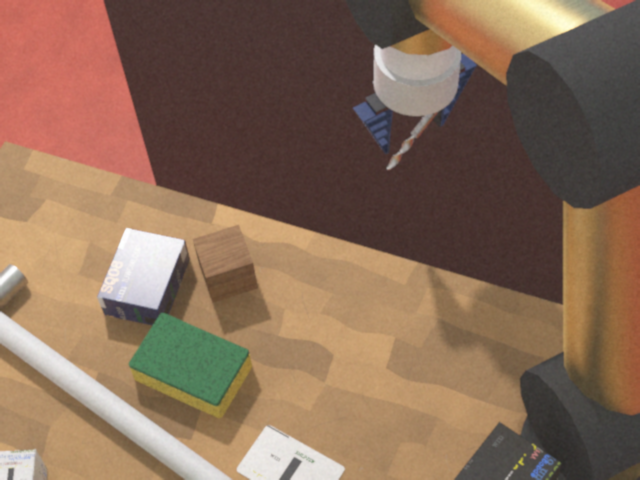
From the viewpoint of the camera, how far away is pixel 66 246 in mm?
1314

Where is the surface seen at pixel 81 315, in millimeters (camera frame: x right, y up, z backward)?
(-238, -75, -1267)

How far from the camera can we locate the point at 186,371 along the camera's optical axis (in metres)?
1.189

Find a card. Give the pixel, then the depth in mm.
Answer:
[286,460], 1168 mm

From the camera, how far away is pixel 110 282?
4.078ft

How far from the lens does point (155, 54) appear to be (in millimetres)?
1599

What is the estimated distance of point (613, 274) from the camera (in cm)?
86.5

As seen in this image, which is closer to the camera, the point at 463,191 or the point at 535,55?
the point at 535,55

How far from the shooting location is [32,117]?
220.9 centimetres

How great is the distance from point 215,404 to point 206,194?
27.80 inches

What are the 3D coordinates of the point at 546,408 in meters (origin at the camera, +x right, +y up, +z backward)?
(0.183, -0.136, -1.024)

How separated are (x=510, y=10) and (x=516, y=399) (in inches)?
17.95

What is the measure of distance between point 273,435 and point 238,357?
0.080 m

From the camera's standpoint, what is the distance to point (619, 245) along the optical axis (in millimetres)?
843

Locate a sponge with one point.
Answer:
[191, 365]

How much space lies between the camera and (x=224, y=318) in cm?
125.6

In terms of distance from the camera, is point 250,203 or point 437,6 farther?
point 250,203

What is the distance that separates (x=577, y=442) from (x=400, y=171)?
26.45 inches
